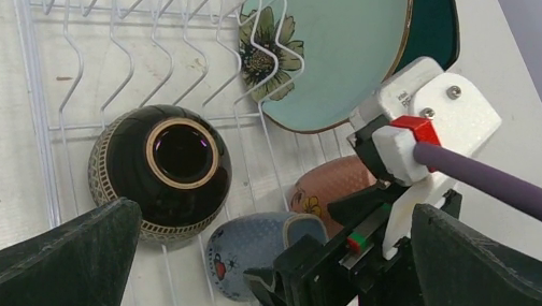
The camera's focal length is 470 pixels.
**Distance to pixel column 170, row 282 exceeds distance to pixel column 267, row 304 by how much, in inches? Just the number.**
4.1

